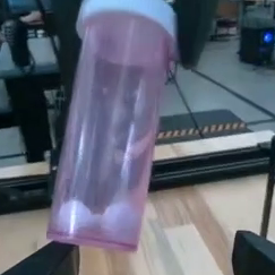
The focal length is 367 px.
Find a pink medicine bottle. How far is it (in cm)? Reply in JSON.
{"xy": [109, 128], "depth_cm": 8.8}
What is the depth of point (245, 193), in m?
0.575
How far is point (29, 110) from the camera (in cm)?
90.7
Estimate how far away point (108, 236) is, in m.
0.084
